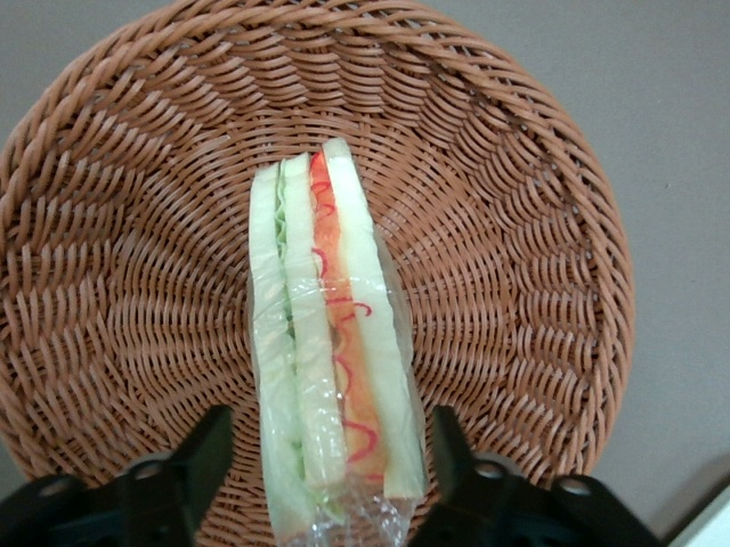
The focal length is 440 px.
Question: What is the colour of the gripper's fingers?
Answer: The gripper's fingers are black.

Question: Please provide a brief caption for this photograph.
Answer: Wrapped sandwich in a wicker basket

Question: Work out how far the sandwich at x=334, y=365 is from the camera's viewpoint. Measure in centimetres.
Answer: about 13.9 centimeters

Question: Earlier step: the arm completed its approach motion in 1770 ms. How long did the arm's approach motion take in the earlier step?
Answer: The approach motion took 1770 ms.

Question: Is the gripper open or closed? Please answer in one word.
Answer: Open

